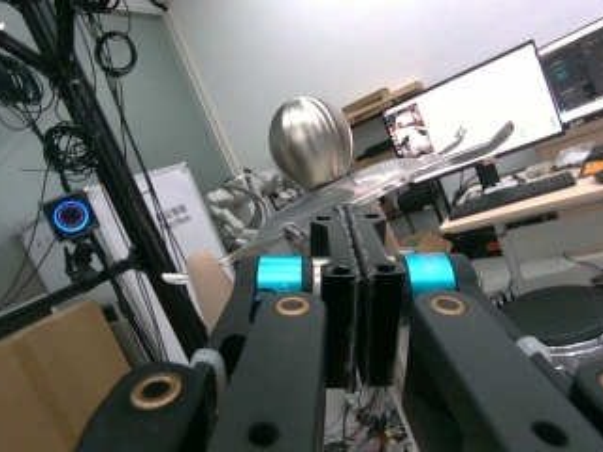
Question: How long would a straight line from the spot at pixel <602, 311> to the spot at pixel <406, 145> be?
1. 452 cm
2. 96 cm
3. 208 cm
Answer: 2

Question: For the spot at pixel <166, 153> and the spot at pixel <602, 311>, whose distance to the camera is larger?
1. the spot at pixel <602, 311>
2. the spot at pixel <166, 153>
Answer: 2

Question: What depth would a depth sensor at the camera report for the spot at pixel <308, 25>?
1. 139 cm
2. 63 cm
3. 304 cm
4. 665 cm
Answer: 3

